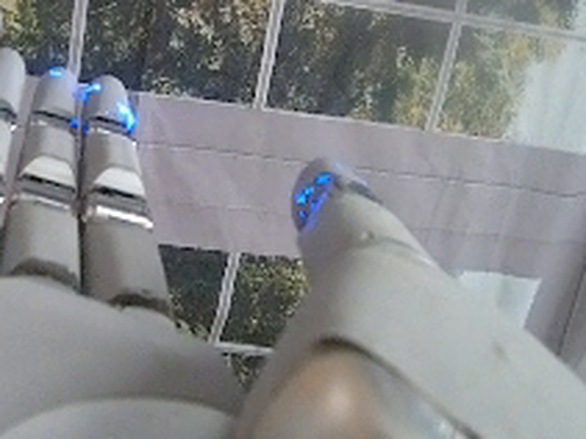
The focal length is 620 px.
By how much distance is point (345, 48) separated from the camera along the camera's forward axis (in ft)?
2.148

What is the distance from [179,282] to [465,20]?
394 mm

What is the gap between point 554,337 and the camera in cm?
87.3

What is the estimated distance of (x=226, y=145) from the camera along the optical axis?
2.123 feet

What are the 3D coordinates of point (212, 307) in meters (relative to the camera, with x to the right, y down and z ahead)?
(-0.095, 0.089, 0.709)

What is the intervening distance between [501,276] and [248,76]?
0.385 meters

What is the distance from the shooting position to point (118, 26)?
0.568 metres

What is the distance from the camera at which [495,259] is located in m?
0.808

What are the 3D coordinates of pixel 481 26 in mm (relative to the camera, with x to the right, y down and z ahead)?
(188, -189, 695)

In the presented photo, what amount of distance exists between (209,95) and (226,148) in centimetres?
5.6

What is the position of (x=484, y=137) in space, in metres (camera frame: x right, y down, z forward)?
(0.198, -0.088, 0.744)

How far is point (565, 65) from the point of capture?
0.742 metres

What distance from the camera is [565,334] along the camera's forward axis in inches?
34.47

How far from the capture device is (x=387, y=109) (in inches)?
27.31

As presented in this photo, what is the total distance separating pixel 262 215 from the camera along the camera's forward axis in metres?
0.688
